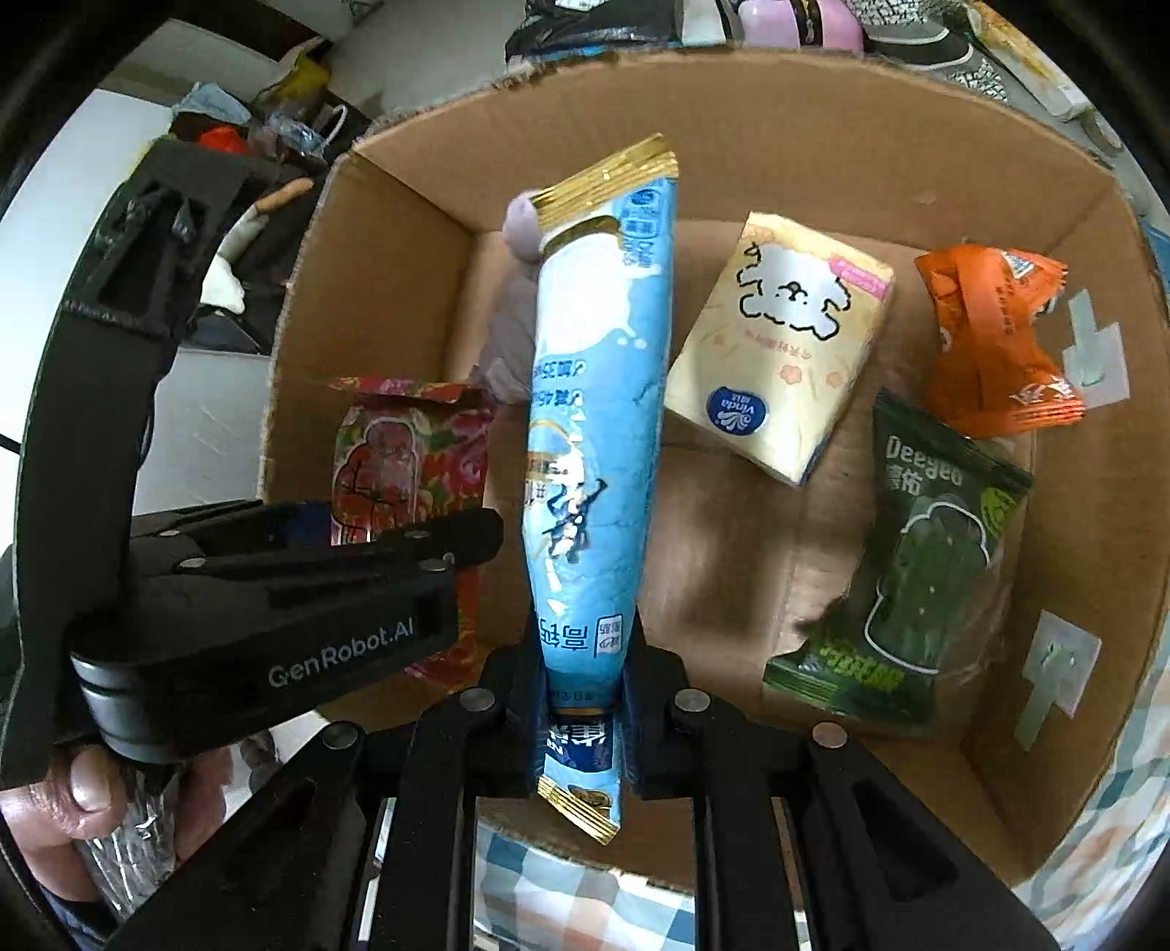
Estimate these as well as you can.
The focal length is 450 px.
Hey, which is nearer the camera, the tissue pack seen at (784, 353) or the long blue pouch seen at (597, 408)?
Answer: The long blue pouch.
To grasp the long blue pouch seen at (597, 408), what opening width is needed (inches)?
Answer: 1.0 in.
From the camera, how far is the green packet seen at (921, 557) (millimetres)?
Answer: 122 mm.
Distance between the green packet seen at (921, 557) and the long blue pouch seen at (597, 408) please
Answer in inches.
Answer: 5.0 in.
